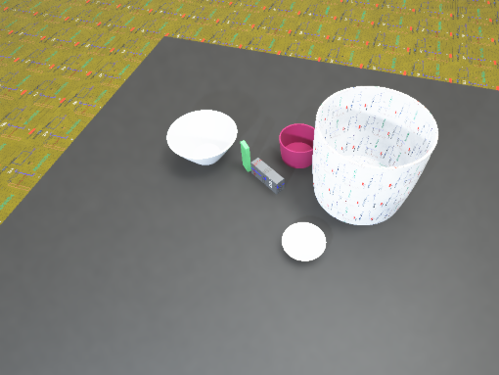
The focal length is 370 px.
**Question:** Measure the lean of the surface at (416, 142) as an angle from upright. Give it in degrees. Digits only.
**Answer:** 2

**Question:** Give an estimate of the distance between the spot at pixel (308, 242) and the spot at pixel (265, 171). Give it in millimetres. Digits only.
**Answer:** 172

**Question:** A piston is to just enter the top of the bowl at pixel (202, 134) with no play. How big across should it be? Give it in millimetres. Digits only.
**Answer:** 140

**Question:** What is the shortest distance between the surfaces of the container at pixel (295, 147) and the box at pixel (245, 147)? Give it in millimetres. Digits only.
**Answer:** 70

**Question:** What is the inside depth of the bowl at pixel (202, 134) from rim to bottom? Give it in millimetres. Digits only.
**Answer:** 62

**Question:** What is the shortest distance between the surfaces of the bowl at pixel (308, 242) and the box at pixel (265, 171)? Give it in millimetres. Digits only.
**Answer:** 89

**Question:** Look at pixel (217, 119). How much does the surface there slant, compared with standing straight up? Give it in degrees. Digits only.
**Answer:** 31

